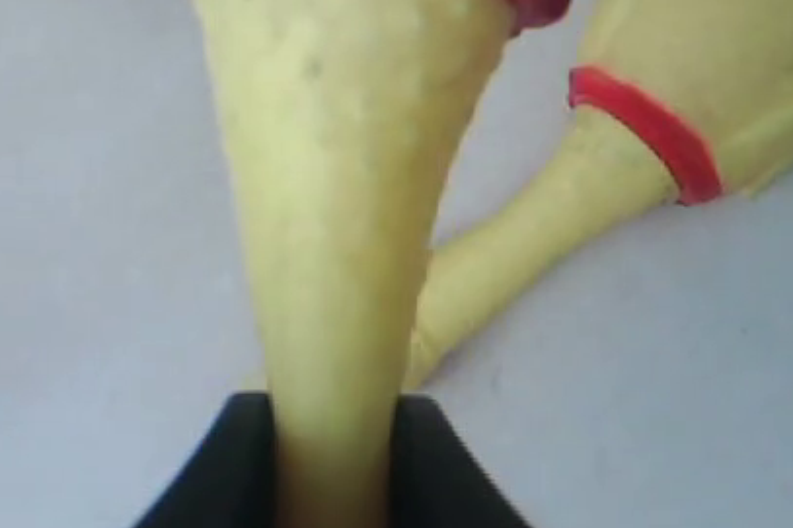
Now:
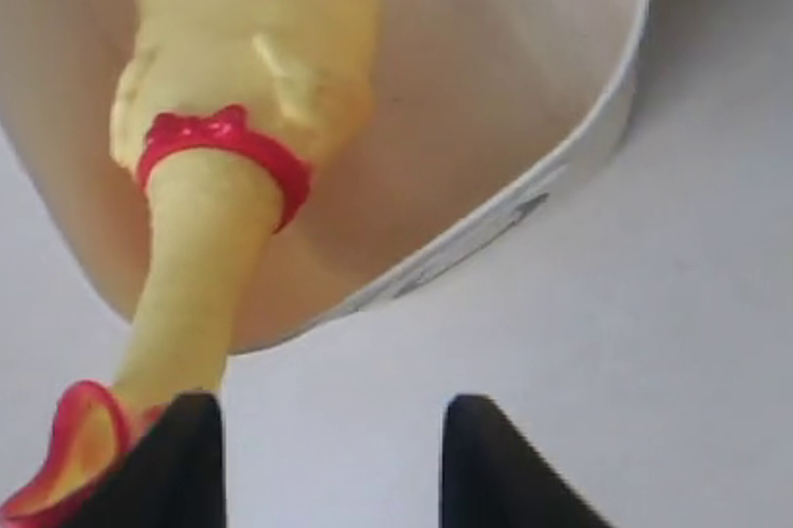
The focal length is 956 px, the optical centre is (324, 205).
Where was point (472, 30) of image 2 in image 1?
out of view
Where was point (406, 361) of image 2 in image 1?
[75, 62]
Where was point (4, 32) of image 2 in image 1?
out of view
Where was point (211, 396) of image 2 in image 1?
on the gripper
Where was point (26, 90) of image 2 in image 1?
out of view
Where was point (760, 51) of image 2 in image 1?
out of view
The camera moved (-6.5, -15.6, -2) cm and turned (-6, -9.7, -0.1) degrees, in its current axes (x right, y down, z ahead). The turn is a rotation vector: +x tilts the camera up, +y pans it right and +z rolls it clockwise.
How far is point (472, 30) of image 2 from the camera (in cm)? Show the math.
Match in image 1: out of view, so can't triangulate
Estimated depth ~ 38.4 cm
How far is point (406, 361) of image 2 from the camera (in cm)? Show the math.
Match in image 1: (75, 62)
Lens distortion: small
Corrected for the turn = (75, 62) rotated by (6, 9.7, 0.1) degrees = (239, -37)
Disparity in y = -37 - 361 = -398 px
Pixels from centre = -37 - 205 = -242 px
Depth = (focal length * move down - pixels from centre * move ahead) / disparity = (956 * (-15.6) - (-242) * (-2)) / (-398) = (-14913.6 - 484) / (-398) = -15397.6 / (-398) = 38.7 cm
